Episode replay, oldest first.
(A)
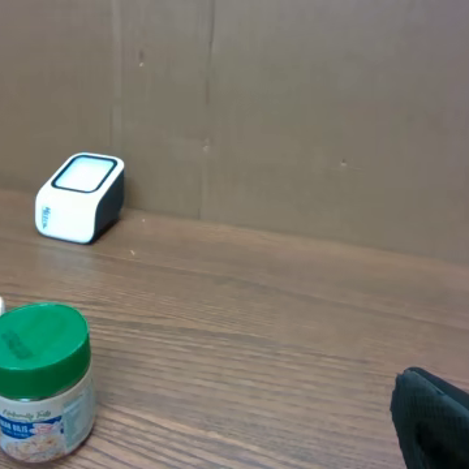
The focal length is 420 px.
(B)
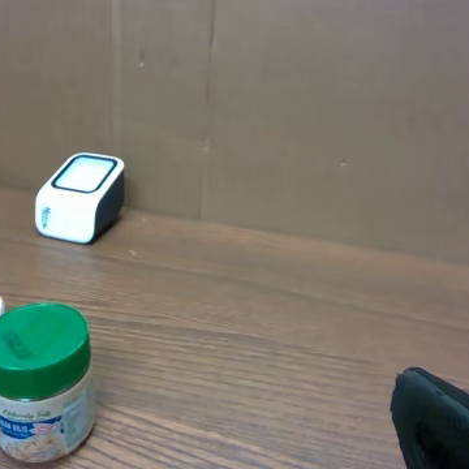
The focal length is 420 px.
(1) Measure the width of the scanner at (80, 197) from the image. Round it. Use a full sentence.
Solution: The span of the scanner at (80, 197) from edge to edge is 11 cm.
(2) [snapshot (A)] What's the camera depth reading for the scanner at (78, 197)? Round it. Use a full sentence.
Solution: The scanner at (78, 197) lies at roughly 55 cm from the camera.
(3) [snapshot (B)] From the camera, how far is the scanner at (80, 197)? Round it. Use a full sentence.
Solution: The range from the camera to the scanner at (80, 197) is 55 cm.
